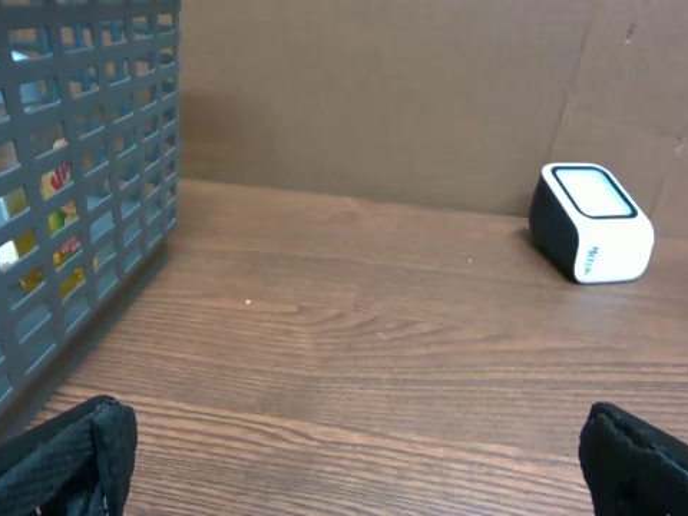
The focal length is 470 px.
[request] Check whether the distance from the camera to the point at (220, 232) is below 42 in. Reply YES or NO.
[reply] YES.
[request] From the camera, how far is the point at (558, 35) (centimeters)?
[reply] 50.5 cm.
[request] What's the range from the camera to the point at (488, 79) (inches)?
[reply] 21.3 in.
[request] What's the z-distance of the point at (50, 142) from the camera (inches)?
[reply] 10.0 in.
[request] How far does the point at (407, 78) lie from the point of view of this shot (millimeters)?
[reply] 555 mm.
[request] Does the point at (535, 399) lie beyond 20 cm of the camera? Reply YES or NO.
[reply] YES.
